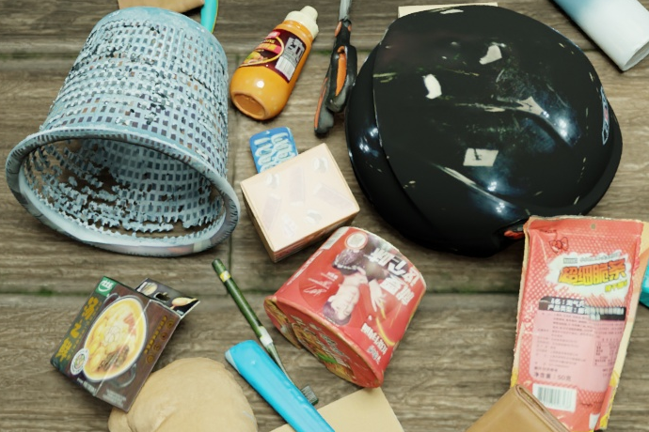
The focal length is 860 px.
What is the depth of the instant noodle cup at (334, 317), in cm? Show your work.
Endpoints: (267, 297), (383, 383)
True size ≈ 14.1 cm
Size in pixels = √((383 − 267)² + (383 − 297)²) = 144 px
Distance = focal length × true size / size in pixels = 860 × 14.1 / 144 = 84.2 cm
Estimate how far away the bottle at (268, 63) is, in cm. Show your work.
Endpoints: (306, 6), (253, 119)
True size ≈ 14.1 cm
Size in pixels = √((306 − 253)² + (119 − 6)²) = 125 px
Distance = focal length × true size / size in pixels = 860 × 14.1 / 125 = 97.0 cm
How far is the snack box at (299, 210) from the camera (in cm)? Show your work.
Endpoints: (253, 223), (344, 177)
True size ≈ 10.4 cm
Size in pixels = √((344 − 253)² + (223 − 177)²) = 102 px
Distance = focal length × true size / size in pixels = 860 × 10.4 / 102 = 87.7 cm
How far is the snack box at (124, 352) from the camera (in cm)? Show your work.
Endpoints: (155, 281), (84, 390)
True size ≈ 12.8 cm
Size in pixels = √((155 − 84)² + (390 − 281)²) = 130 px
Distance = focal length × true size / size in pixels = 860 × 12.8 / 130 = 84.7 cm
